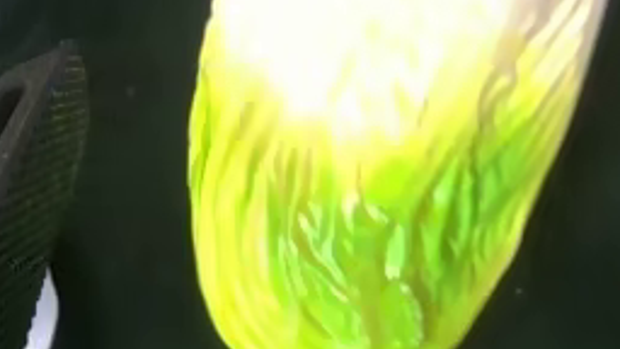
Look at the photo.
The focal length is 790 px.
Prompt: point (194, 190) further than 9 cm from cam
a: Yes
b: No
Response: a

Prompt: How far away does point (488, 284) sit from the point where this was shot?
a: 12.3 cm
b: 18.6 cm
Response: b

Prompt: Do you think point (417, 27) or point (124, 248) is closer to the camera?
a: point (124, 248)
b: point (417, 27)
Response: b

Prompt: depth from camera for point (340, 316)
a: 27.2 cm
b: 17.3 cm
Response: b

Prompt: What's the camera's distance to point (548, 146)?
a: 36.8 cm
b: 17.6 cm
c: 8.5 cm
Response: b

